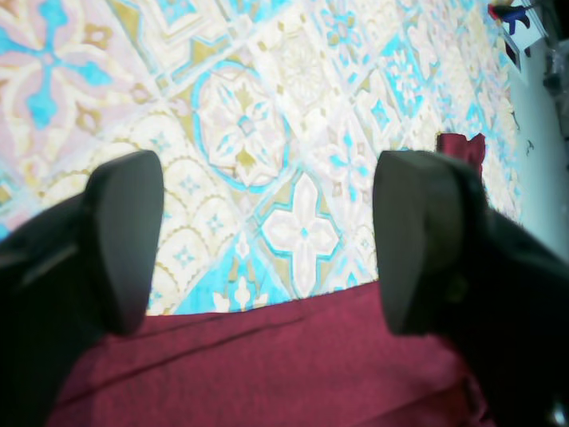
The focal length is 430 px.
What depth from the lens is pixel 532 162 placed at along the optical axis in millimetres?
887

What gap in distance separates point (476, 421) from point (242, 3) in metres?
0.44

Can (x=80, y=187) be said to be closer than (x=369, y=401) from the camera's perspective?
Yes

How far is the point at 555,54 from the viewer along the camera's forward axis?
1.21m

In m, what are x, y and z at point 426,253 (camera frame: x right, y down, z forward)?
(0.026, 0.007, 0.078)

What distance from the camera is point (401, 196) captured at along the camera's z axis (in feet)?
0.29

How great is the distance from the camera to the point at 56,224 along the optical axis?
3.08 inches

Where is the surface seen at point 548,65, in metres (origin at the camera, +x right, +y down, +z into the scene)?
(0.712, -0.399, 1.161)

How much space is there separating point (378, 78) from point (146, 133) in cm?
29.1

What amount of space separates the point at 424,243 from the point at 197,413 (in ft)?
0.59

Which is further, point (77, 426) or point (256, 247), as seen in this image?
point (256, 247)

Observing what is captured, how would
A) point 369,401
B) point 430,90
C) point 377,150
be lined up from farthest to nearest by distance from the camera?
point 430,90 > point 377,150 > point 369,401

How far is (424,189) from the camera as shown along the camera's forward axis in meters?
0.08

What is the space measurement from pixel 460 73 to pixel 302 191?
449 mm

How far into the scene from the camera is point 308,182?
0.33m

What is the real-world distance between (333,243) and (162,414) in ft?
0.60

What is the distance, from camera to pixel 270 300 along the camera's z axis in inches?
11.08

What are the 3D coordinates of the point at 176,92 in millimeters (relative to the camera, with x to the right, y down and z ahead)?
(-62, -69, 246)

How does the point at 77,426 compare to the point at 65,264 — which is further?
the point at 77,426

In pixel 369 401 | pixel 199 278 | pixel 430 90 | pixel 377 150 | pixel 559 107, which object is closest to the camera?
pixel 199 278

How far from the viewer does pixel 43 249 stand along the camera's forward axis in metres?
0.07

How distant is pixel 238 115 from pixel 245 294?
0.379 feet

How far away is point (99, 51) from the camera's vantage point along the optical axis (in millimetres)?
213
